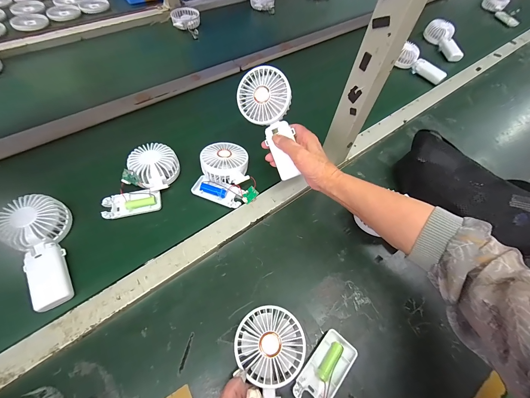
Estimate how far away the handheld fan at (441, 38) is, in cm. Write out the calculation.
Endpoints: (429, 23), (463, 55)
True span ≈ 15.8 cm
Span in the image = √((463 - 429)² + (55 - 23)²) = 47 px
Focal length ≈ 250 px
Distance = focal length × true span / span in the image = 250 × 15.8 / 47 = 84.0 cm
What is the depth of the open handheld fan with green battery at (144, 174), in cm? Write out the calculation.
Endpoints: (161, 143), (116, 218)
True span ≈ 16.2 cm
Span in the image = √((161 - 116)² + (218 - 143)²) = 87 px
Distance = focal length × true span / span in the image = 250 × 16.2 / 87 = 46.6 cm
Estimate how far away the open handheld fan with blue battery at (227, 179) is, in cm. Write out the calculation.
Endpoints: (191, 191), (257, 191)
True span ≈ 12.5 cm
Span in the image = 257 - 191 = 66 px
Distance = focal length × true span / span in the image = 250 × 12.5 / 66 = 47.3 cm
